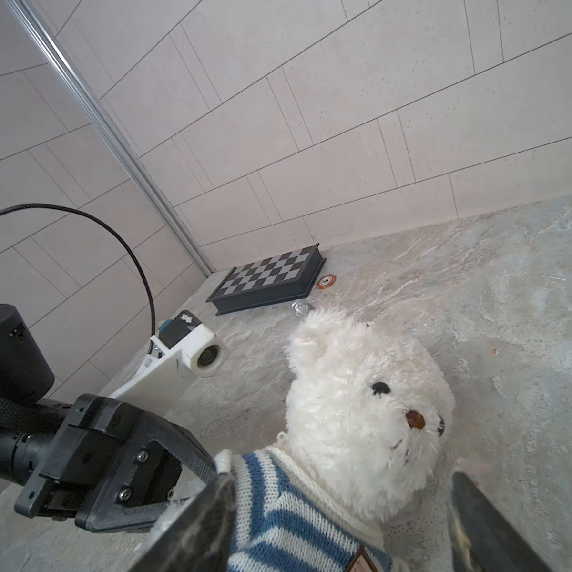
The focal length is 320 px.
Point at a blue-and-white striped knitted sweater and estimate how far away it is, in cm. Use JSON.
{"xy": [298, 533], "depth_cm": 17.2}
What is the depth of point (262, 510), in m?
0.176
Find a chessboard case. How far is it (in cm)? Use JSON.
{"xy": [279, 279], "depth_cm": 62.9}
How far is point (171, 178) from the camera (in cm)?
84.0
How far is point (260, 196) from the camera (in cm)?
76.6
